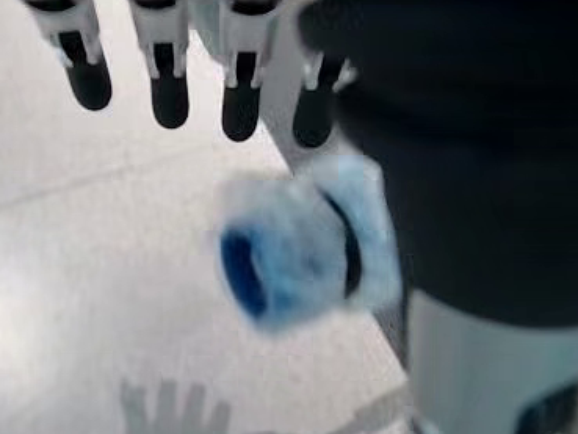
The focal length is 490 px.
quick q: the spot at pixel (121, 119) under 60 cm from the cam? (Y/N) Y
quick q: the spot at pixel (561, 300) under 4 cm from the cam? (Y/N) N
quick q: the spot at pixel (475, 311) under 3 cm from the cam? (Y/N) N
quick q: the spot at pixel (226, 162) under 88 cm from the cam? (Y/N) Y
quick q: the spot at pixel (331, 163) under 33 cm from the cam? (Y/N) Y
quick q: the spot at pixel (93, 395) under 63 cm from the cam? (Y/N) Y
